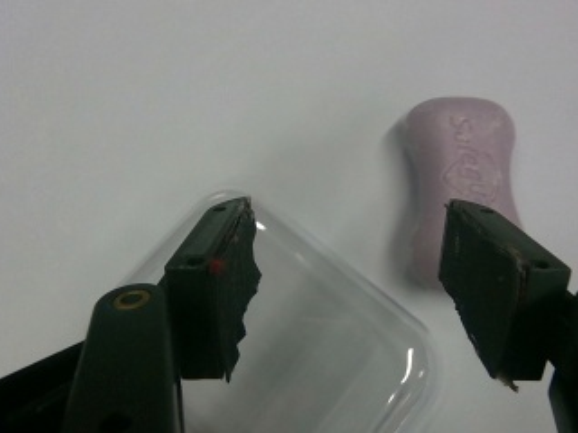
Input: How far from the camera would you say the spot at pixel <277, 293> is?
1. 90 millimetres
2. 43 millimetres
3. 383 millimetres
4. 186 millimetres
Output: 4
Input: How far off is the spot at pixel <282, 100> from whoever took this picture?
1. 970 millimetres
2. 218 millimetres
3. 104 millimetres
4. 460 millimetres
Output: 2
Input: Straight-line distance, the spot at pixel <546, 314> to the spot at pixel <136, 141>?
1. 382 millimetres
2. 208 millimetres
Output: 2
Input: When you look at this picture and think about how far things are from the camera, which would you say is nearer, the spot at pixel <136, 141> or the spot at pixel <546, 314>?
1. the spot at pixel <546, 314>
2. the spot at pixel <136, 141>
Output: 1
